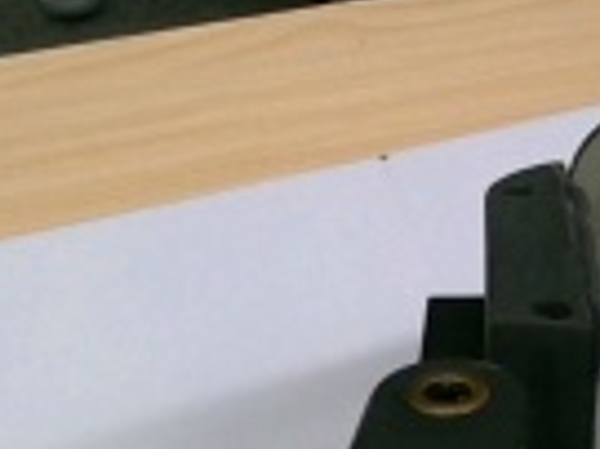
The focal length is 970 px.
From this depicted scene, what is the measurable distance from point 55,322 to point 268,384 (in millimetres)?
58

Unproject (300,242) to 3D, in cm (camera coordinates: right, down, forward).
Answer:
(0.1, 0.5, 28.5)

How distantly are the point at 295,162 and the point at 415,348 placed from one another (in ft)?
0.321

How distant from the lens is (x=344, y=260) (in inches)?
11.04

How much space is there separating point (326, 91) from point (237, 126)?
3.6cm

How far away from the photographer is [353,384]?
25.4 cm

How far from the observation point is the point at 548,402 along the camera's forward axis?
0.260ft

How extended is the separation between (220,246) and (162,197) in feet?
0.154

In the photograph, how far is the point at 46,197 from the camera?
0.326 m

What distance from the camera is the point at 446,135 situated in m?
0.341

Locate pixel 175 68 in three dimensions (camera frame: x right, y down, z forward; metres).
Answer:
(-0.041, -0.055, 0.363)

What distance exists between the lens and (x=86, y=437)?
0.249m

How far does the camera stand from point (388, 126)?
1.129ft

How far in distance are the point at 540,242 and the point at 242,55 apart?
0.937ft

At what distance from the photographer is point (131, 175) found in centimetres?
33.2

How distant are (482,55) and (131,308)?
0.172m

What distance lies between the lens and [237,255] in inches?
11.13

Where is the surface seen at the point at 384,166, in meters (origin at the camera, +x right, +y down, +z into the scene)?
(0.027, -0.018, 0.302)
